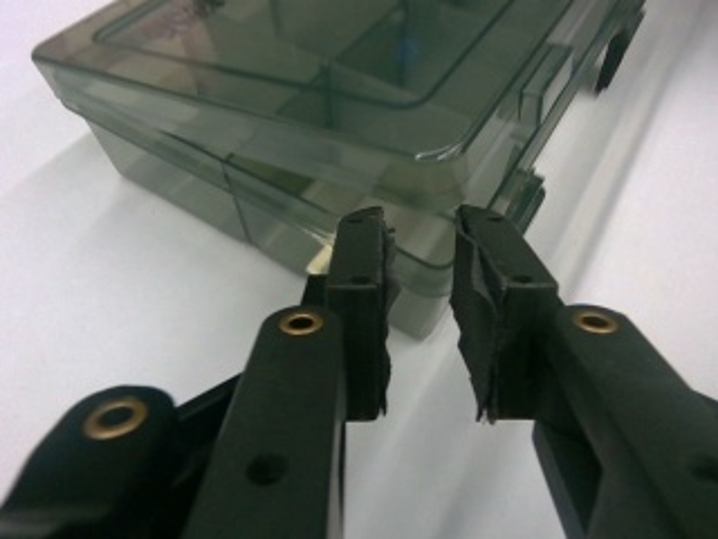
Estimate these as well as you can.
The box @ (283, 102) vs the spot at pixel (618, 34): is the first one nearer the camera?
A. No
B. Yes
Answer:
B
Which one is deeper in the image, the spot at pixel (633, 183) or the spot at pixel (227, 48)?
A. the spot at pixel (633, 183)
B. the spot at pixel (227, 48)
Answer:
A
Next, the distance between the spot at pixel (689, 394) and the box @ (283, 102).
A. 4.6 inches
B. 7.3 inches
Answer:
A
depth of the spot at pixel (689, 394)
A. 2.3 inches
B. 12.2 inches
C. 7.0 inches
D. 4.0 inches
Answer:
A
Work out how far the spot at pixel (555, 43) is from the camera's viewpoint.
A. 5.5 inches
B. 24.9 inches
C. 52.7 inches
D. 11.7 inches
Answer:
A
how far is the spot at pixel (618, 34) from the spot at pixel (99, 32) in real life
A. 3.4 inches
B. 32.8 inches
C. 7.2 inches
D. 15.4 inches
Answer:
C
How long would a straight line from the spot at pixel (633, 183) to the spot at pixel (555, 43) be?
A. 1.6 inches
B. 2.7 inches
Answer:
B
